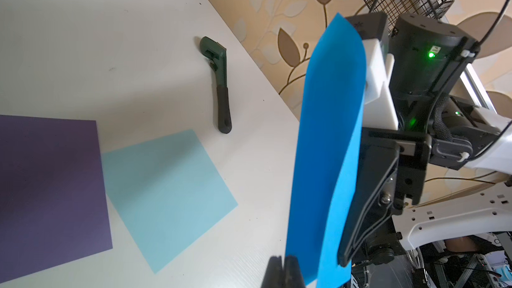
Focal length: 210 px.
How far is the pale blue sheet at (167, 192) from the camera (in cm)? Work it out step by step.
Real span ≈ 14.4 cm
Endpoints: (138, 143), (196, 239)
Apparent span = sqrt((196 - 138)^2 + (239 - 143)^2) = 112 px
Distance = focal length * real span / apparent span = 210 * 14.4 / 112 = 27.0 cm
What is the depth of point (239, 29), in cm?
67.2
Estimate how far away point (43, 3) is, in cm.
27.4
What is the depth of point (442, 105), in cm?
23.3
